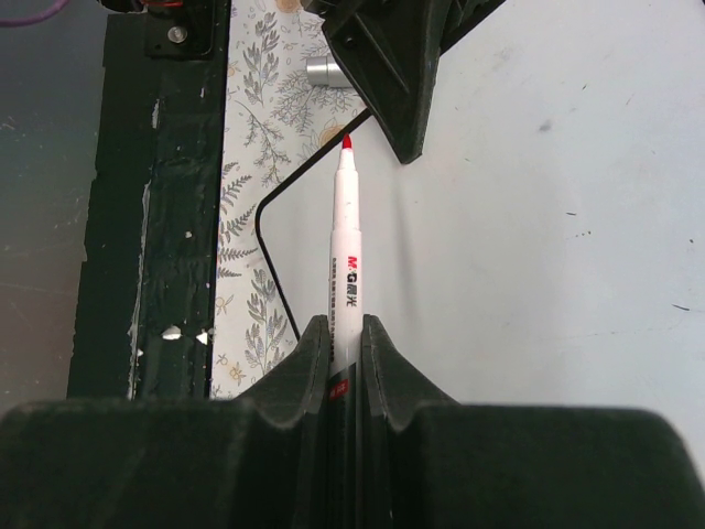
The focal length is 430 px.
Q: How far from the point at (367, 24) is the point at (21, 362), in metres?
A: Around 0.393 metres.
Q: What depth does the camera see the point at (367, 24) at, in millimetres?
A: I'd say 221 millimetres.
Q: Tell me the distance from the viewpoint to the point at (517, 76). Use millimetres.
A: 195 millimetres or so.
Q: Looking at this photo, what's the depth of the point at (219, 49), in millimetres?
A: Maybe 445 millimetres.
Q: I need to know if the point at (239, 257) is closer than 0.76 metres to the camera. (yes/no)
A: yes
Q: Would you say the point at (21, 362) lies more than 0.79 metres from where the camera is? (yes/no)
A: no
